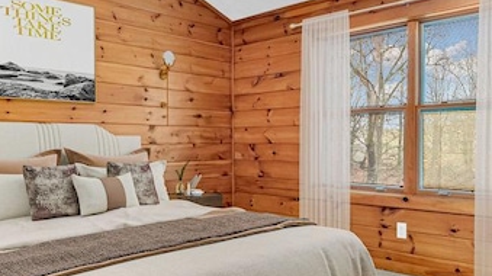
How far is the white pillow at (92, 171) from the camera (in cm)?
331.6
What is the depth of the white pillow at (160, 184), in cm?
366.2
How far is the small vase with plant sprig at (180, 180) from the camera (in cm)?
468.6
